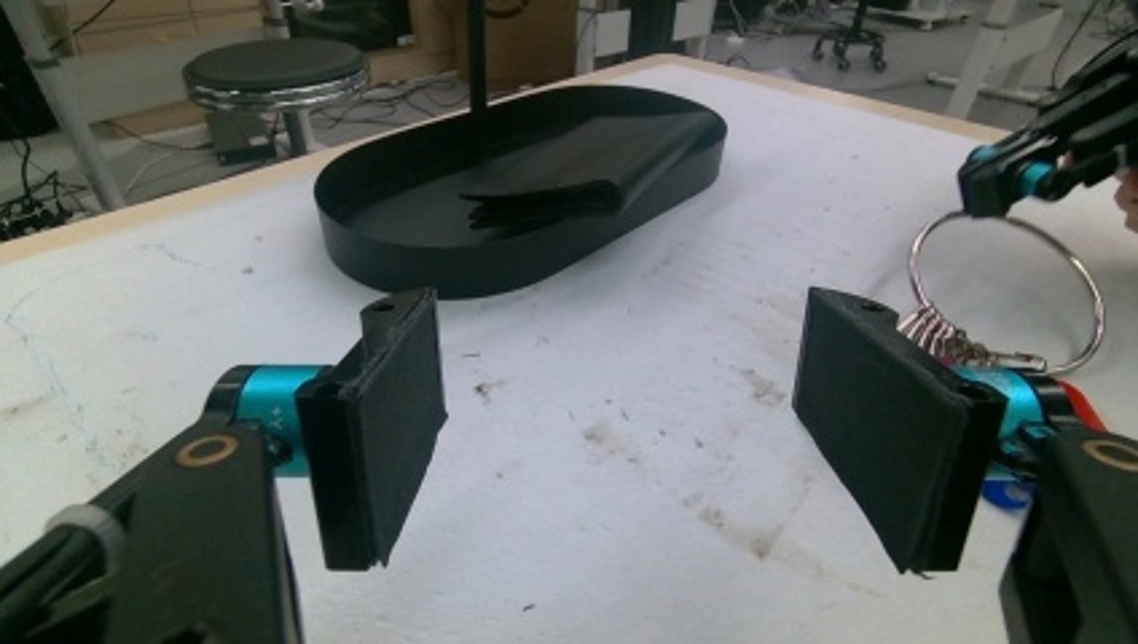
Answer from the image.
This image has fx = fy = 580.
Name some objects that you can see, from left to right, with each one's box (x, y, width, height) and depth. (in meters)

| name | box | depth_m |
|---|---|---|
| black round stool | [183, 38, 187, 118] | 0.978 |
| silver metal ring | [188, 67, 182, 46] | 0.961 |
| black oval tray | [314, 86, 413, 212] | 0.353 |
| cardboard box | [368, 0, 86, 83] | 2.655 |
| cardboard box | [440, 0, 137, 89] | 2.453 |
| black folded cloth | [462, 113, 255, 115] | 0.302 |
| black office chair | [811, 0, 77, 72] | 3.271 |
| silver metal ring | [907, 212, 199, 164] | 0.328 |

